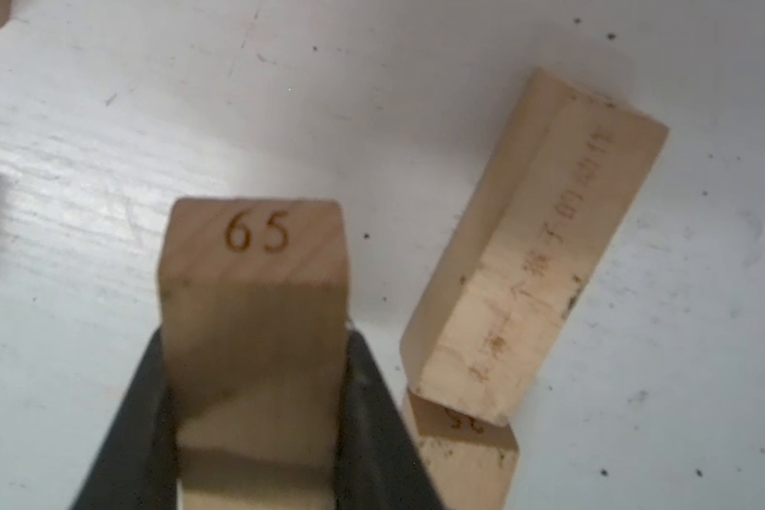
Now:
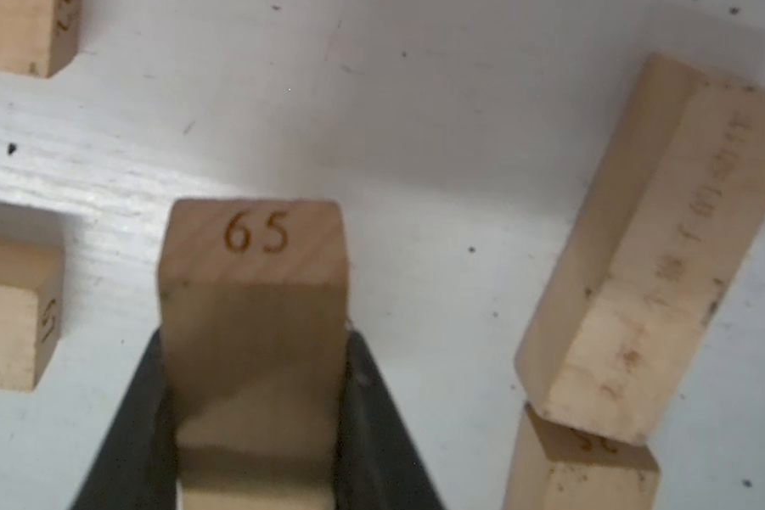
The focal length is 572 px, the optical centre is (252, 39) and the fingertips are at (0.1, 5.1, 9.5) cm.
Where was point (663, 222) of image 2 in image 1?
[530, 220]
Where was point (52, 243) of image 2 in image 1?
out of view
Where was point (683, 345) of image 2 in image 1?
[543, 335]
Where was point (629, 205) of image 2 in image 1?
[503, 203]
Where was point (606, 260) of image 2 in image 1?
[479, 251]
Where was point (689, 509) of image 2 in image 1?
[551, 493]
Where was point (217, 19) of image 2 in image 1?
[144, 0]
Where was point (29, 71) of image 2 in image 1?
out of view
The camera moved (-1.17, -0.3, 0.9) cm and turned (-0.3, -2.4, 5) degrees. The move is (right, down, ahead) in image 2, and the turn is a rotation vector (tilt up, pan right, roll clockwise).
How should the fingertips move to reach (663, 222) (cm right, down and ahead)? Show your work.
Match in image 1: (530, 220)
Lens distortion: small
Corrected for the turn = (530, 220) rotated by (0.3, 2.4, -5) degrees = (575, 194)
Shift in x = 575 - 663 = -88 px
Pixels from centre = 575 - 252 = 323 px
Depth = (focal length * move right - pixels from centre * move ahead) / shift = (572 * (-1.17) - 323 * 0.9) / (-88) = (-669.24 - 290.7) / (-88) = -959.94 / (-88) = 10.9 cm
Right of the camera ~ 7.8 cm
Down from the camera ~ 3.3 cm
Offset = (right, down, depth) - fingertips = (7.8, 3.3, 10.9) - (0.1, 5.1, 9.5) = (7.7, -1.8, 1.4) cm
Would closing now pinch that exact spot? no
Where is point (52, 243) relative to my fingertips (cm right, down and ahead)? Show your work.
Match in image 1: out of view, so can't triangulate
Depth ~ 12.8 cm
Right of the camera ~ -4.5 cm
Down from the camera ~ 4.3 cm
Offset = (right, down, depth) - fingertips = (-4.5, 4.3, 12.8) - (0.1, 5.1, 9.5) = (-4.6, -0.8, 3.3) cm
Would closing now pinch that exact spot? no
